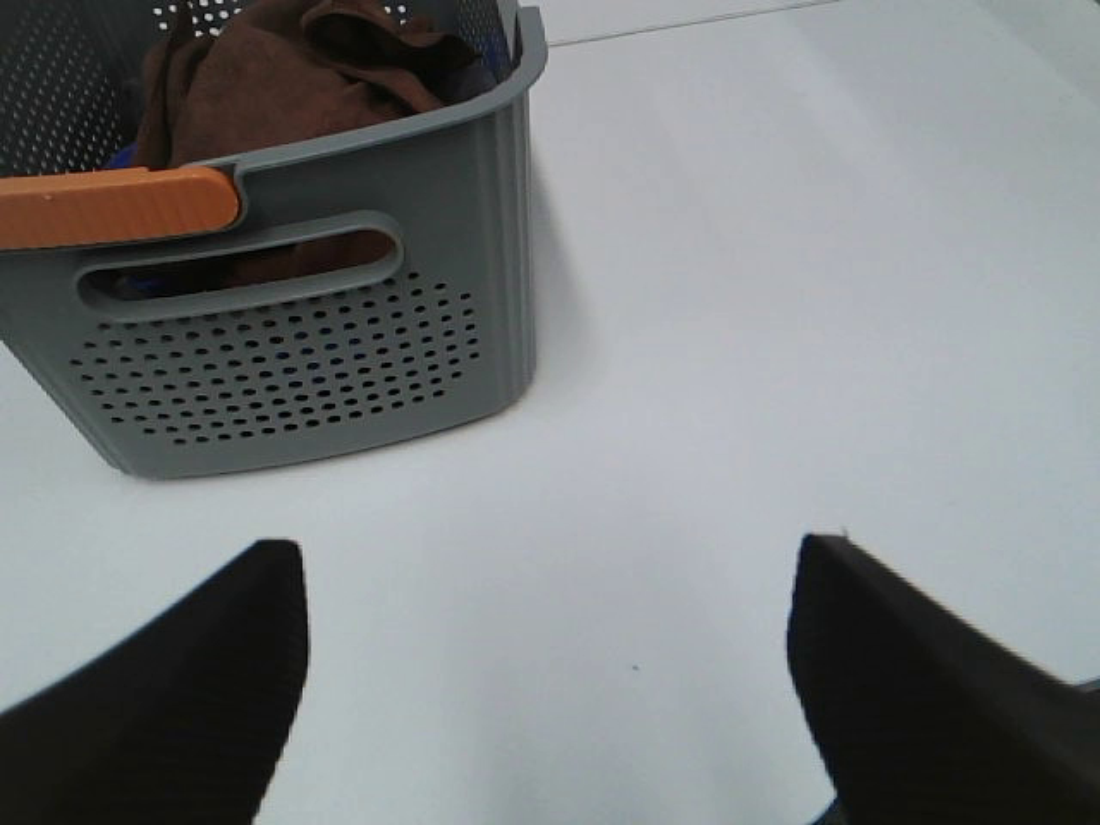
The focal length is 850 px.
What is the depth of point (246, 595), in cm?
9.8
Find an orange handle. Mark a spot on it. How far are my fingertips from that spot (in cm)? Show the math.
Where the fingertips would meet: pixel (546, 597), depth ≈ 12.1 cm
Orange handle: pixel (121, 205), depth ≈ 28.4 cm
Forward = object depth - fingertip depth = 28.4 - 12.1 = 16.3 cm
Right of the fingertips ≈ -14.1 cm
Down from the fingertips ≈ -8.8 cm
Distance = √(forward² + right² + down²) = √(16.3² + (-14.1)² + (-8.8)²) = 23.3 cm
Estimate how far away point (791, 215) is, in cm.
55.2
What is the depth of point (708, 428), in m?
0.442
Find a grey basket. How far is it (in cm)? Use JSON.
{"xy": [409, 344], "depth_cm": 38.2}
